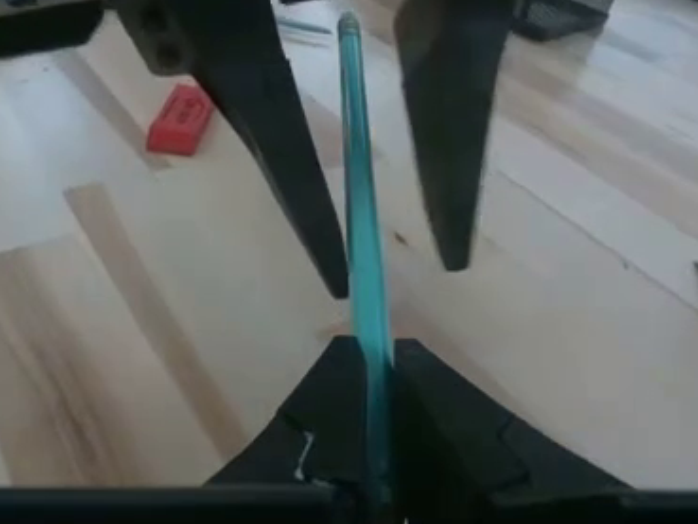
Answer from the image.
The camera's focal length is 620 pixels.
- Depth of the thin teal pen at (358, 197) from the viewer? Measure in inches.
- Somewhere near 5.4 in.
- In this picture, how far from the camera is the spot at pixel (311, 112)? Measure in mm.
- The camera is 296 mm from the spot at pixel (311, 112).
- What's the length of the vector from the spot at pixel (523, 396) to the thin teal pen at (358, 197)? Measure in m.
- Roughly 0.086 m in a straight line.
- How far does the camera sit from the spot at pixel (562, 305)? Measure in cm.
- It's 21.8 cm away.
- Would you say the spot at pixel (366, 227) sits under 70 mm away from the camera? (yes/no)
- no
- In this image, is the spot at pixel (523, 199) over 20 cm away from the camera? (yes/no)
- yes
